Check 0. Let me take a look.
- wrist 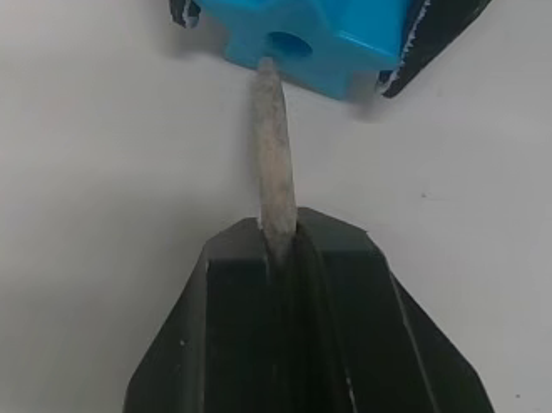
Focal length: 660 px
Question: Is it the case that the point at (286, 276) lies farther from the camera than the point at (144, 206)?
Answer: Nope.

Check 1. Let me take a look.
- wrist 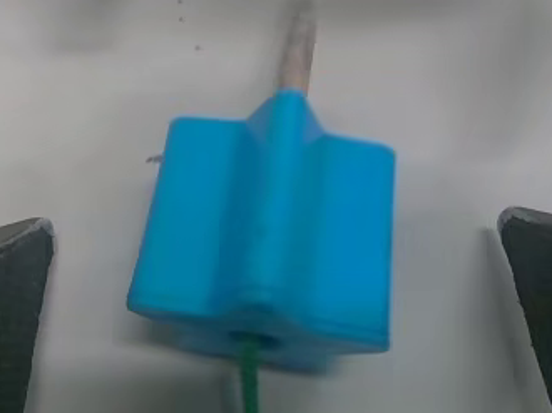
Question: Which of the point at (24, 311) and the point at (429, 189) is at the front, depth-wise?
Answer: point at (24, 311)

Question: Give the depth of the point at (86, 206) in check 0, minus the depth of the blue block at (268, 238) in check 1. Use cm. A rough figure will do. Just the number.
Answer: 3

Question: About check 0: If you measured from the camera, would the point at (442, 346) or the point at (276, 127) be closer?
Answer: point at (442, 346)

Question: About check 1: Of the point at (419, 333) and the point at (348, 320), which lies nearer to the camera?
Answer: point at (348, 320)

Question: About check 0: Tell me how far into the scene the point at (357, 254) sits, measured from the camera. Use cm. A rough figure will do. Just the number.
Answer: 8

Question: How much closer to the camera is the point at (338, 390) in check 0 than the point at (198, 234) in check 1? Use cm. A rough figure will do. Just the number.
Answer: 2

